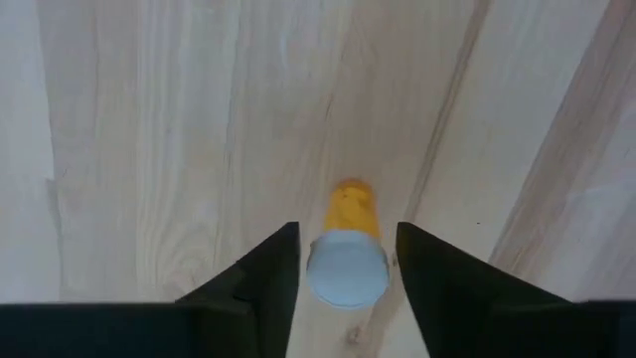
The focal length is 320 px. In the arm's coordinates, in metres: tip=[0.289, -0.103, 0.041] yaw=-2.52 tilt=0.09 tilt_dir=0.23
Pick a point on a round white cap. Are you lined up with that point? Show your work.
Round white cap: at (348, 269)
Where the gripper would land: (350, 238)
Offset right in the picture ≈ -0.001 m
Offset up in the picture ≈ -0.008 m
Picture right, in the arm's axes = (cos(yaw), sin(yaw)) = (cos(-2.52), sin(-2.52)) = (-0.813, -0.582)
Picture up, in the arm's axes = (-sin(yaw), cos(yaw)) = (0.582, -0.813)
Move = offset right × picture right + offset up × picture up = -0.001 × (-0.813, -0.582) + (-0.008) × (0.582, -0.813) = (-0.004, 0.007) m
Target = tip + move = (0.289, -0.103) + (-0.004, 0.007) = (0.285, -0.096) m
Distance to move = √((-0.004)² + 0.007²) = 0.008 m
Lined up (within 0.02 m)? 0.008 < 0.02, so yes
